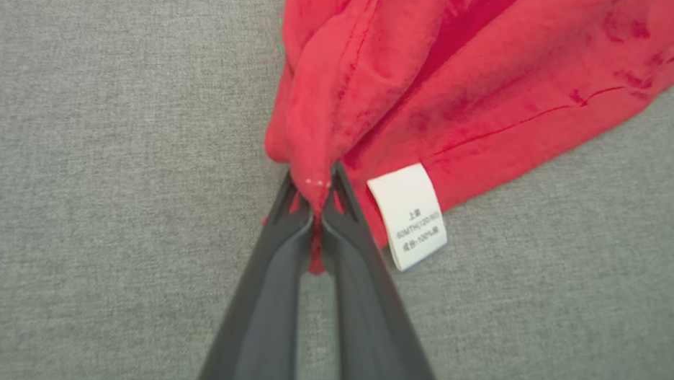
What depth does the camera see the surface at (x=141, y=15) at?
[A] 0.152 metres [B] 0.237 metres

[A]

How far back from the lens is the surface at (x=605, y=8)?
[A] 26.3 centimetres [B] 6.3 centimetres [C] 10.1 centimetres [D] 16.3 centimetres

[D]

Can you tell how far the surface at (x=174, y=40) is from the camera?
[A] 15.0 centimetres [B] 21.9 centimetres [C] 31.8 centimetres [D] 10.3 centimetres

[A]

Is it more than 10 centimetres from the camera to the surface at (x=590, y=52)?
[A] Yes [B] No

[A]

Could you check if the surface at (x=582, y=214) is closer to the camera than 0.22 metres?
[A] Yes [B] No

[A]

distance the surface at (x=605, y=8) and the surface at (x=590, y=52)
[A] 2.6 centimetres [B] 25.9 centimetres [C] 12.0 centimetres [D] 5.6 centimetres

[A]

